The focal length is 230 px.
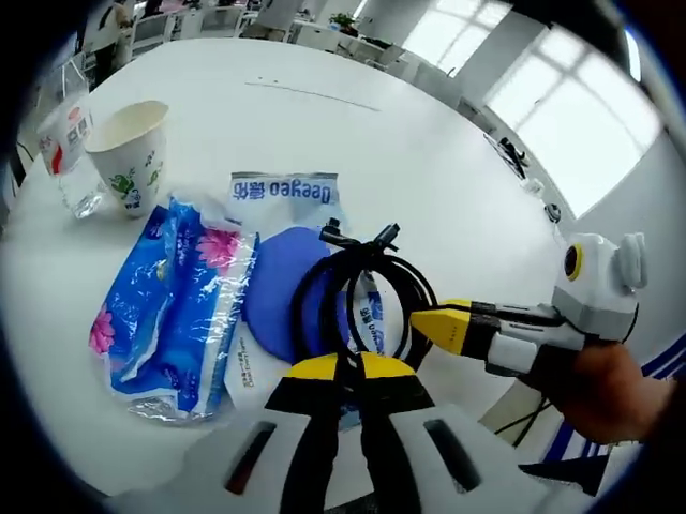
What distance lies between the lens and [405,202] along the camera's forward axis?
11.18 inches

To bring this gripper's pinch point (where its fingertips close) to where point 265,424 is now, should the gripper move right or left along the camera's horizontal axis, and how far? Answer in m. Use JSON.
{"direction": "left", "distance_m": 0.024}

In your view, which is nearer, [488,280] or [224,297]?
[224,297]

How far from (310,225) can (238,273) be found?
0.258 ft

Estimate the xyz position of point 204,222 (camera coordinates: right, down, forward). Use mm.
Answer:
(-103, -23, 135)

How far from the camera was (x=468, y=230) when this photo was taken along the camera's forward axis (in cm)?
32.8

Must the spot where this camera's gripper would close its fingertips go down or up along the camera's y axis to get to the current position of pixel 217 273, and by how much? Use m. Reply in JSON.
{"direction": "up", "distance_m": 0.038}

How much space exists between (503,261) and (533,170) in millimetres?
2214

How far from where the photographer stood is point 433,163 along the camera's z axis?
39.9 cm

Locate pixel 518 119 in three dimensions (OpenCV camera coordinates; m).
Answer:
(1.857, -1.498, 1.632)

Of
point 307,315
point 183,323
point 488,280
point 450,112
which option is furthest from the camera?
point 450,112

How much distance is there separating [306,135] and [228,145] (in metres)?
0.11

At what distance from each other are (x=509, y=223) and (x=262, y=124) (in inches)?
22.37

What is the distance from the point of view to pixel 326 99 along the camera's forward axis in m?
0.36

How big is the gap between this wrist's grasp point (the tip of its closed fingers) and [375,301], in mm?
67

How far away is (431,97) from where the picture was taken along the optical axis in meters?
0.90

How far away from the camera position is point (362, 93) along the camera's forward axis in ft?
1.52

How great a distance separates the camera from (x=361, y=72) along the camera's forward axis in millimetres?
611

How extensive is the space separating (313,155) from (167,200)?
17.4 cm

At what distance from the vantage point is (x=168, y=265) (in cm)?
10.7

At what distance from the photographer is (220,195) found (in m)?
0.18

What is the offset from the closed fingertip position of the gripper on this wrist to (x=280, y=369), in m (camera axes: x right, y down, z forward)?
(-0.043, 0.025, 0.006)

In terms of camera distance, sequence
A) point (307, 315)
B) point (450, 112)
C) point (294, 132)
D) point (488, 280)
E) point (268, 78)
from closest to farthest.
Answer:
point (307, 315), point (294, 132), point (488, 280), point (268, 78), point (450, 112)

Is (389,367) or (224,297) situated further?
(224,297)

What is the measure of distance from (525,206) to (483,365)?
31.09 inches

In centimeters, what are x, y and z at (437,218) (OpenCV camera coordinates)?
(12.4, -5.1, 30.0)

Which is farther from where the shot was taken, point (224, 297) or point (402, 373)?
point (224, 297)
